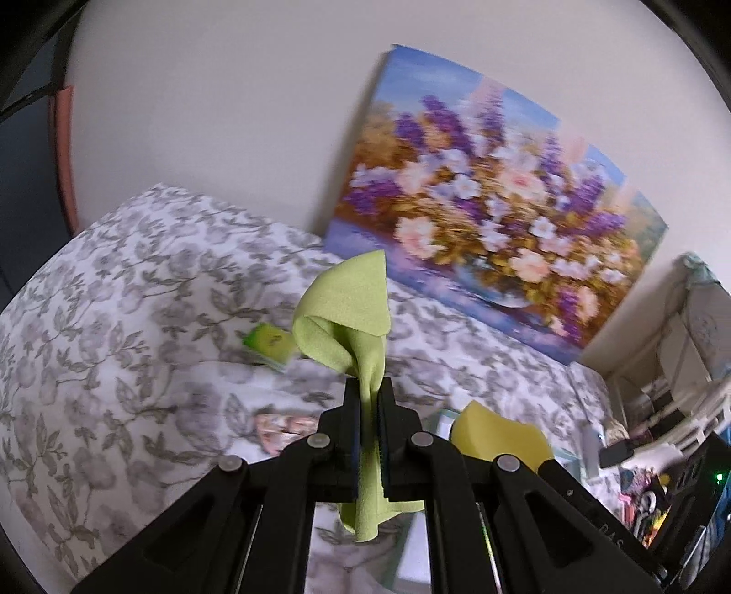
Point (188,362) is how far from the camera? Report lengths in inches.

11.6 inches

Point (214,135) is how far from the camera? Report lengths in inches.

18.1 inches

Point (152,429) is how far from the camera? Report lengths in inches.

8.9 inches

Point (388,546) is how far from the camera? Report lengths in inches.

8.8 inches

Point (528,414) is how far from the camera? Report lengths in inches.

15.6 inches

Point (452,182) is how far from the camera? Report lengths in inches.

15.4 inches

